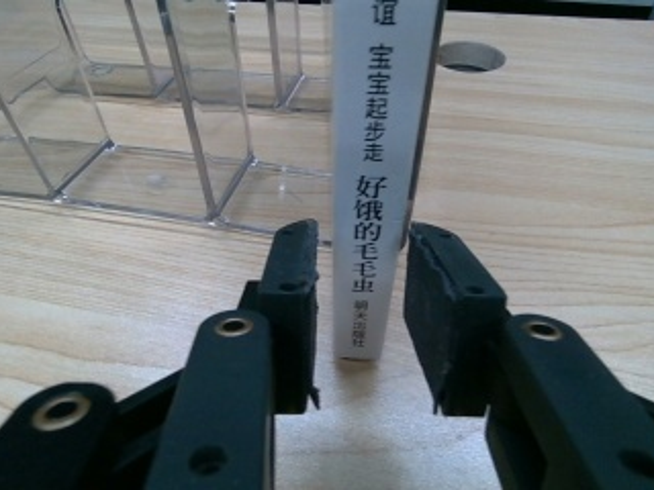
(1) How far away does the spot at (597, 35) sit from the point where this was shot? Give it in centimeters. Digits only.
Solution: 32.3
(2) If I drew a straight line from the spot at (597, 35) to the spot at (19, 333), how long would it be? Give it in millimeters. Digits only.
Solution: 397
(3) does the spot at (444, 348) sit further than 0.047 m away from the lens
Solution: yes
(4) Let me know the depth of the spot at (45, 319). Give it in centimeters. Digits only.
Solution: 16.6
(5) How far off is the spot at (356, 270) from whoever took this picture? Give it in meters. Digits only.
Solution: 0.099
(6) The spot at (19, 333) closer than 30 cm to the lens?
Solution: yes
